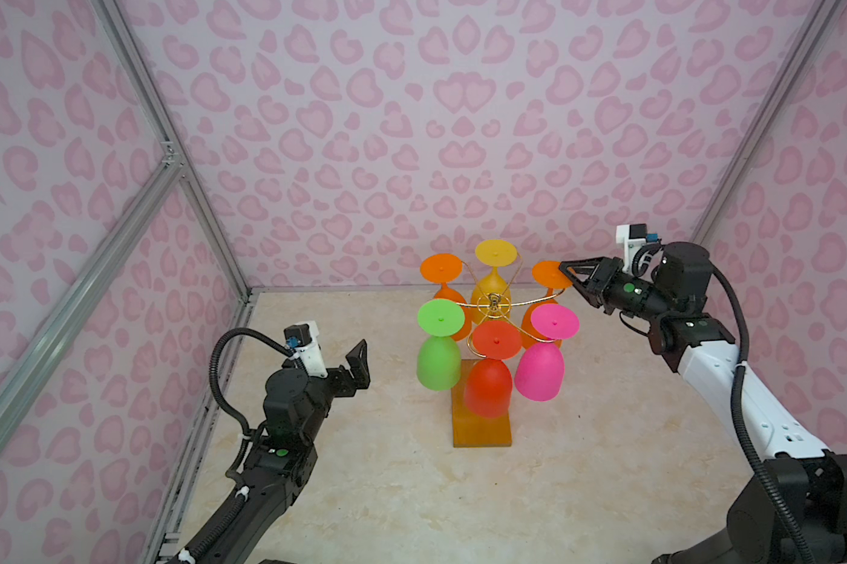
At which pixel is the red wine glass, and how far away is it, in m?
(489, 379), 0.740 m
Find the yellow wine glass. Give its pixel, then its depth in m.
(491, 300), 0.755 m
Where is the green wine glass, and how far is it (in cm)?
(439, 352), 77.1 cm
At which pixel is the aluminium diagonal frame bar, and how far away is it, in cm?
(164, 174), 88.8 cm
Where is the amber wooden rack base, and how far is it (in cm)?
(468, 428), 94.1 cm
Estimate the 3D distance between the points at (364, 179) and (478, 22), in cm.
38.2
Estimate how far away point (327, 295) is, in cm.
122.0
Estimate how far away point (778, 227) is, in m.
0.910
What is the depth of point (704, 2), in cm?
77.4
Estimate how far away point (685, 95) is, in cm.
88.7
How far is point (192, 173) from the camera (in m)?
0.973
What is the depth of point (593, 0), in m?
0.776
